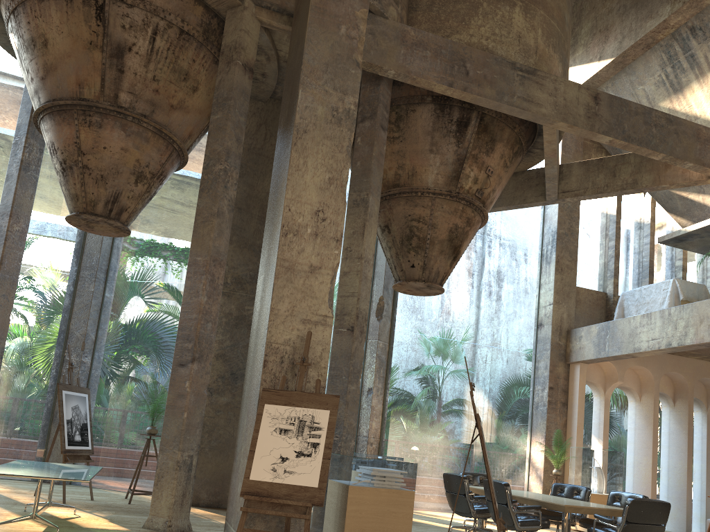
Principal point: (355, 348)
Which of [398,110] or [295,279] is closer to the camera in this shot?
[295,279]

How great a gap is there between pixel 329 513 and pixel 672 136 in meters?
7.23

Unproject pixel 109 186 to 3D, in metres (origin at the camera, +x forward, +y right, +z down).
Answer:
(7.79, -3.14, -2.07)

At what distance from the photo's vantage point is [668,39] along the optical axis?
454 inches

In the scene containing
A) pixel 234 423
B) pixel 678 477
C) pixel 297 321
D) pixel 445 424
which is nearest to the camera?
pixel 297 321

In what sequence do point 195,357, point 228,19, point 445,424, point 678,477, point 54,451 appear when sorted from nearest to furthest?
point 195,357 → point 228,19 → point 54,451 → point 678,477 → point 445,424

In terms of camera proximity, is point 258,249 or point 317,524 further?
point 258,249

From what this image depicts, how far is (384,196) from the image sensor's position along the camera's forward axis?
919 cm

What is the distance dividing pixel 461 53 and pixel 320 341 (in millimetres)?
4528

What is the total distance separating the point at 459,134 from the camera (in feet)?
28.5

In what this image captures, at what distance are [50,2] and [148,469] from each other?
32.2 meters

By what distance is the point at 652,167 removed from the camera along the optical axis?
9798 millimetres

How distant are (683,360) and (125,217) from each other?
1191 cm

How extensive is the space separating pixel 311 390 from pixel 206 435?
3929 mm

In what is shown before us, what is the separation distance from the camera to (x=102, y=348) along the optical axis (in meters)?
35.3

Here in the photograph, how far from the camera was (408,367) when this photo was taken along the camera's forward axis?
51.9 m

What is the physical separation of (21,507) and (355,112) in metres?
5.89

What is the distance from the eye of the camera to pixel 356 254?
7676 millimetres

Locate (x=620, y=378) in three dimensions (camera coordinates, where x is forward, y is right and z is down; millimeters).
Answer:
(12961, 5656, 644)

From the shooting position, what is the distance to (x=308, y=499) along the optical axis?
490cm

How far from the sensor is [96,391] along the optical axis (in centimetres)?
3460

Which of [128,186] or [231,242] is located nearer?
[128,186]

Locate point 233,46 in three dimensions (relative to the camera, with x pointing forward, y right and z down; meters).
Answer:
(7.48, -1.49, -3.70)
